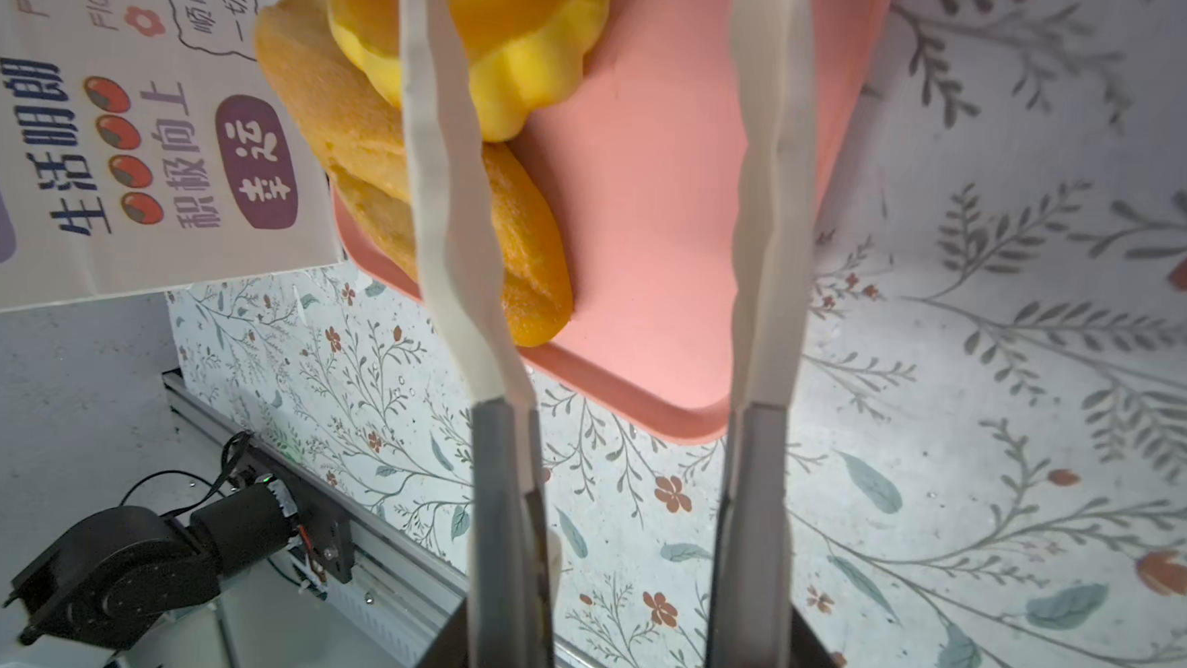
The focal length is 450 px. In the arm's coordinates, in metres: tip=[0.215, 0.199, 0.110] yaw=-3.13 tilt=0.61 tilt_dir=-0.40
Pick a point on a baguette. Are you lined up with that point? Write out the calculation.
Baguette: at (525, 244)
Going straight down, the gripper lands at: (760, 406)
Error right in the picture: about -0.086 m
Error up in the picture: about 0.057 m
Picture right, in the arm's axes = (cos(yaw), sin(yaw)) = (cos(-3.13), sin(-3.13)) = (-1.000, -0.012)
Picture up, in the arm's axes = (-sin(yaw), cos(yaw)) = (0.012, -1.000)
Move = error right * picture right + error up * picture up = -0.086 * (-1.000, -0.012) + 0.057 * (0.012, -1.000) = (0.087, -0.056) m
Goal = tip + move = (0.215, 0.199) + (0.087, -0.056) = (0.302, 0.143) m
Distance to move = sqrt(0.087^2 + (-0.056)^2) = 0.103 m
Lined up (within 0.02 m)? 0.103 >= 0.02, so no
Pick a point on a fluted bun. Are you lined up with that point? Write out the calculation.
Fluted bun: at (502, 14)
Going straight down, the gripper lands at: (760, 406)
Error right in the picture: about -0.073 m
Error up in the picture: about 0.125 m
Picture right, in the arm's axes = (cos(yaw), sin(yaw)) = (cos(-3.13), sin(-3.13)) = (-1.000, -0.012)
Picture up, in the arm's axes = (-sin(yaw), cos(yaw)) = (0.012, -1.000)
Move = error right * picture right + error up * picture up = -0.073 * (-1.000, -0.012) + 0.125 * (0.012, -1.000) = (0.074, -0.124) m
Goal = tip + move = (0.215, 0.199) + (0.074, -0.124) = (0.289, 0.075) m
Distance to move = sqrt(0.074^2 + (-0.124)^2) = 0.144 m
Lined up (within 0.02 m)? 0.144 >= 0.02, so no
